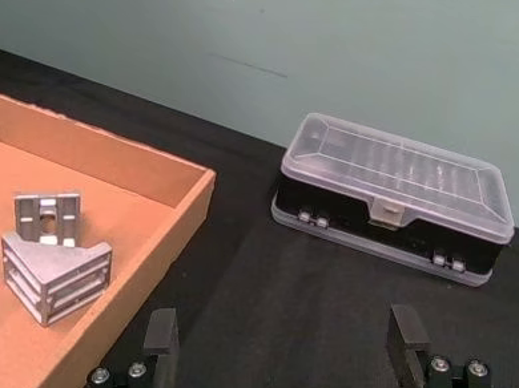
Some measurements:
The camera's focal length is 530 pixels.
What would a ruler say the box at pixel (421,206) is, lengthwise?
15.3 cm.

Camera-to-box at pixel (421,206) range?
33.9 cm.

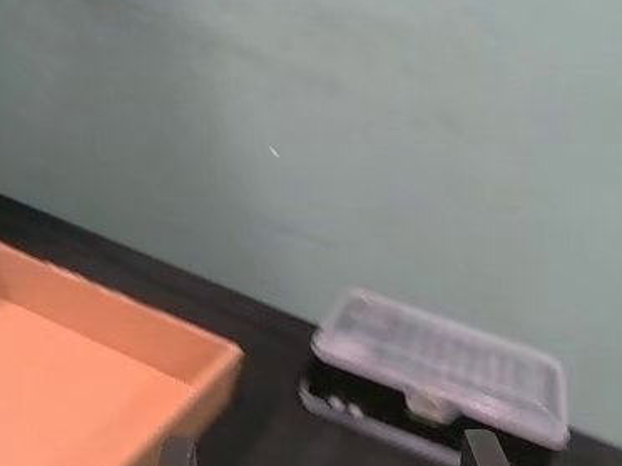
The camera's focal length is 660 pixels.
Camera-to-box at pixel (398,373) range?
39.4 cm.

